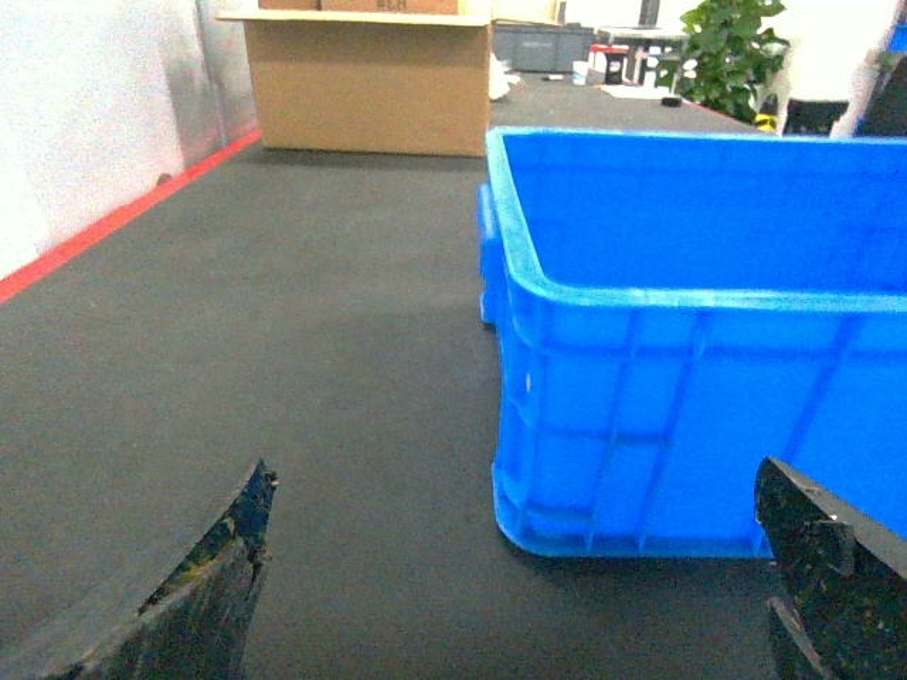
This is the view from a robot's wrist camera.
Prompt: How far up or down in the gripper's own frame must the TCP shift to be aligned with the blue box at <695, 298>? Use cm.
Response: down by 2.5

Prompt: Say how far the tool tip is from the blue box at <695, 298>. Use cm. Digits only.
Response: 15.4

